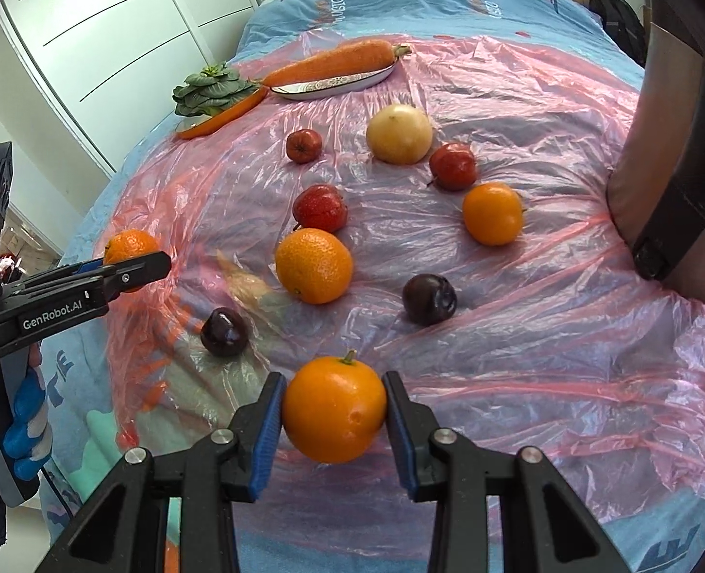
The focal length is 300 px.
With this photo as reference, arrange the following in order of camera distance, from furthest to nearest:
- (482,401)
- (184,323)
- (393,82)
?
(393,82)
(184,323)
(482,401)

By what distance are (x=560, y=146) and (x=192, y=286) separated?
31.8cm

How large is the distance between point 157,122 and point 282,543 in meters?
1.270

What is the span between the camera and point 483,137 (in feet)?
0.681

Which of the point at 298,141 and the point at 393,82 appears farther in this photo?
the point at 393,82

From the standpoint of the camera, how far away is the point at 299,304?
0.176 meters

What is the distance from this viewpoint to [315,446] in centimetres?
9.2

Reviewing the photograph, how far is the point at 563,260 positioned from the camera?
0.469 ft

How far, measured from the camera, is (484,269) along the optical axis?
0.511ft

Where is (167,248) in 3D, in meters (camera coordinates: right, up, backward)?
(-0.161, 0.036, -0.225)

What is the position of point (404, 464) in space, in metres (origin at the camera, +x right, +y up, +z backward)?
(0.015, -0.049, -0.072)

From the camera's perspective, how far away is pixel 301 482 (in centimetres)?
11.6

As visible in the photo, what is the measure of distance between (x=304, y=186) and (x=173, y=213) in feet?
0.435

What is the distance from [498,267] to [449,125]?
142 millimetres

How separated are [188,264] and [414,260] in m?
0.172

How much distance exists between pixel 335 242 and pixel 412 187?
7.8 cm

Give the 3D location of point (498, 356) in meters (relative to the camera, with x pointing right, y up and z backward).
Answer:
(0.070, -0.032, -0.128)

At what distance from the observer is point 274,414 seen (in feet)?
0.300

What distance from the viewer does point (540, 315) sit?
0.131 meters

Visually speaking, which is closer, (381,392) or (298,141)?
(381,392)

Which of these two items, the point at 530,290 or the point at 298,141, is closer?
the point at 530,290

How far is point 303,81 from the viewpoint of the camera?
0.344 metres

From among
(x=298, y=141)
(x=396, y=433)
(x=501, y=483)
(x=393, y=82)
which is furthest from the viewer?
(x=393, y=82)
